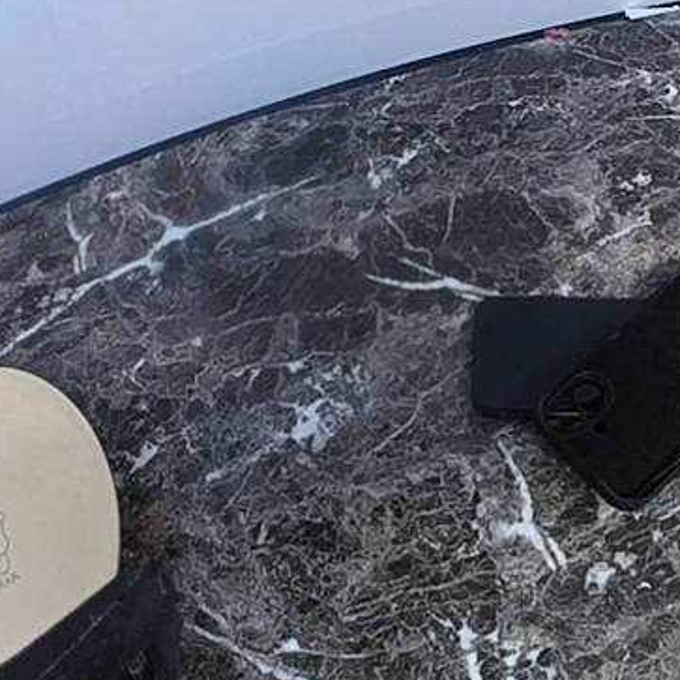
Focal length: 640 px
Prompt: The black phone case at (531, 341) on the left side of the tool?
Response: no

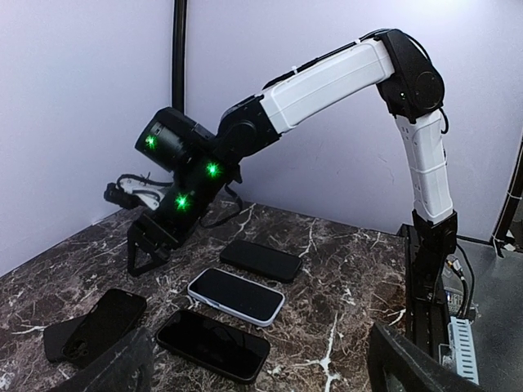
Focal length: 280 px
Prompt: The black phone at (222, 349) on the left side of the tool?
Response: yes

